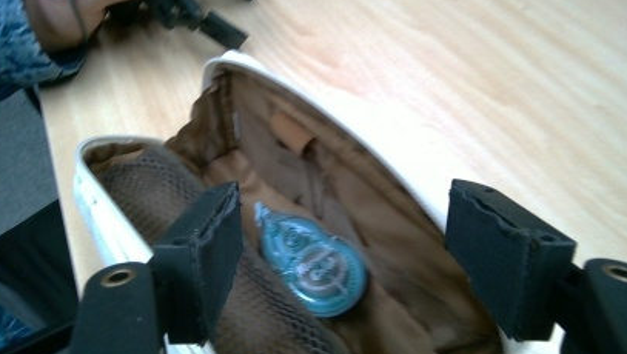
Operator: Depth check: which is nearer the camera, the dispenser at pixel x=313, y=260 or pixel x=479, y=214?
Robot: Pixel x=479, y=214
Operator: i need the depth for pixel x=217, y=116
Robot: 9 inches
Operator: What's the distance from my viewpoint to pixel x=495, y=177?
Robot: 10 inches
